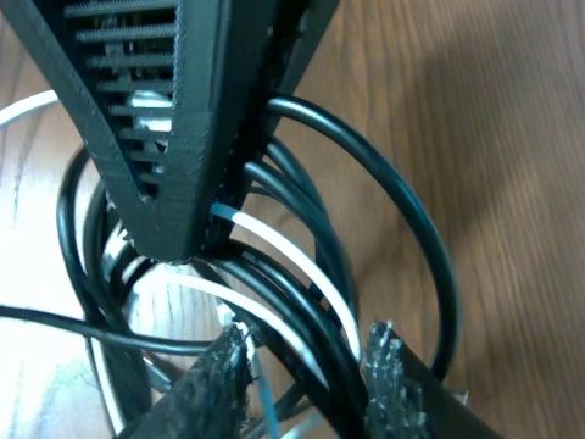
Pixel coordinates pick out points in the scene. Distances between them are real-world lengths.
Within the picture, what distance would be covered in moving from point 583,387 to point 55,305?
36.9cm

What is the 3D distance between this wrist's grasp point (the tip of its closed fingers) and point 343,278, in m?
0.025

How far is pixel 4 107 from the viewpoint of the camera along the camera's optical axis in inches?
11.62

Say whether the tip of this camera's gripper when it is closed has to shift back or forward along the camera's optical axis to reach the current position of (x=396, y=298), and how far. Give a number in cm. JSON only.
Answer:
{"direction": "forward", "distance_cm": 18.4}

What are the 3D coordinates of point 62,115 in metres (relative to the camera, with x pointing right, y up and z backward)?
(-0.172, 0.078, -0.296)

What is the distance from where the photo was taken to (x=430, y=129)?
12.13 inches

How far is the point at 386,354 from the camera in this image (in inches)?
3.17

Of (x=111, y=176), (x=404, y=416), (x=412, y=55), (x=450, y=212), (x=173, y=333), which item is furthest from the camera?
(x=412, y=55)

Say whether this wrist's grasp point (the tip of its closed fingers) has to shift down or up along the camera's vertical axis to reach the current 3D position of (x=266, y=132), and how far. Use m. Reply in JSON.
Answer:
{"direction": "up", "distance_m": 0.055}

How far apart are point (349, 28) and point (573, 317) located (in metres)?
0.281

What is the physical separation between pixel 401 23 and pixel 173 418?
1.140 feet

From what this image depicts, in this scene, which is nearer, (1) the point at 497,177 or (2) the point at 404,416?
(2) the point at 404,416

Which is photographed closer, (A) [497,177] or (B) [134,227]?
(B) [134,227]

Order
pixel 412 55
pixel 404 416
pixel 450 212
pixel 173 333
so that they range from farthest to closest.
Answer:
1. pixel 412 55
2. pixel 450 212
3. pixel 173 333
4. pixel 404 416

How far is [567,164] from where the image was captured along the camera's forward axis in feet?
1.010

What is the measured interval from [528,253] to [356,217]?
5.19 inches

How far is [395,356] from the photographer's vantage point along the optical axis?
0.078 m

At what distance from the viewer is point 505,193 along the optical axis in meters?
0.300

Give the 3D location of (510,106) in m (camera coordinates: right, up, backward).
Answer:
(0.177, 0.092, -0.316)

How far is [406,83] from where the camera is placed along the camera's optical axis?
12.42 inches

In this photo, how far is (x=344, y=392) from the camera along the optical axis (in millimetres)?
105

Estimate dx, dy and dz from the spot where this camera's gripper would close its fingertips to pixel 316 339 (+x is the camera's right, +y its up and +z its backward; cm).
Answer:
(0.5, 0.2, -1.1)

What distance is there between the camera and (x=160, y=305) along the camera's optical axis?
270 millimetres

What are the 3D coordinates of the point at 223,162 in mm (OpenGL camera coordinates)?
(-15, 12, -85)

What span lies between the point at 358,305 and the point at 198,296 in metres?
0.112

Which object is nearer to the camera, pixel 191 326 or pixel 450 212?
pixel 191 326

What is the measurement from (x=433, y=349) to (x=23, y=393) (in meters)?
0.272
